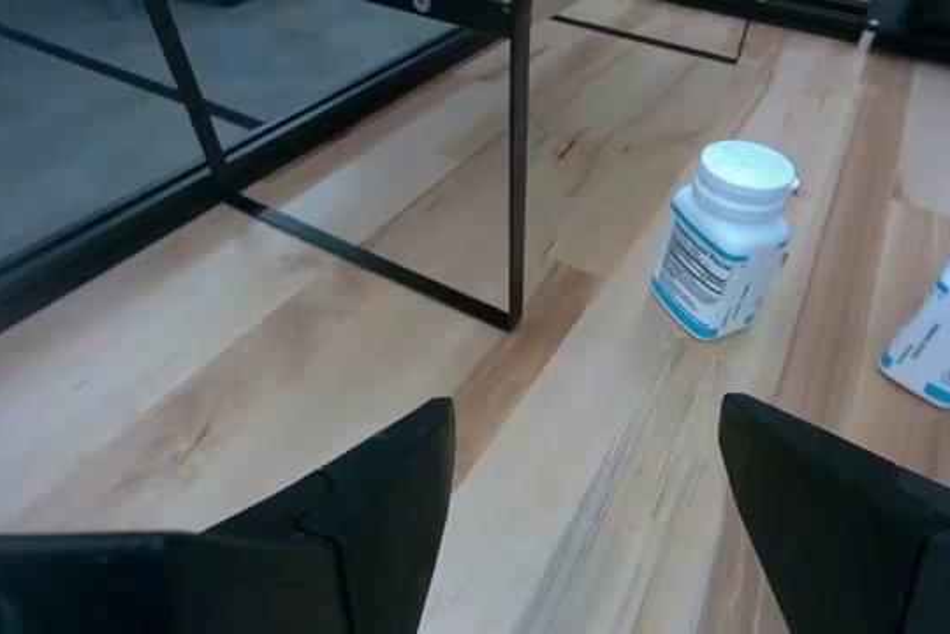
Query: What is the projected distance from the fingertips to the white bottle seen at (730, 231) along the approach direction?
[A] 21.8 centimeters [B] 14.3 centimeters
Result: [B] 14.3 centimeters
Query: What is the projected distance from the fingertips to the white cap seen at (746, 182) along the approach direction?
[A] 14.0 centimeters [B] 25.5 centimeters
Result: [A] 14.0 centimeters
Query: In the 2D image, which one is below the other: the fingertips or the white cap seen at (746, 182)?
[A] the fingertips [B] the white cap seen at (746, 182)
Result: [A] the fingertips
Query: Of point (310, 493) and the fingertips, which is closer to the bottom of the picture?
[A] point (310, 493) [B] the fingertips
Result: [A] point (310, 493)
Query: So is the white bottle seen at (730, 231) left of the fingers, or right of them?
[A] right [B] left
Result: [A] right
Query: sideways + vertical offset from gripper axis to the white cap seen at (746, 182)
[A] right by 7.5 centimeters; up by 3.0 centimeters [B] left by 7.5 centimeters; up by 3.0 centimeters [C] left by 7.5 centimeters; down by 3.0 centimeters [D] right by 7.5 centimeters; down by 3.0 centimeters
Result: [A] right by 7.5 centimeters; up by 3.0 centimeters
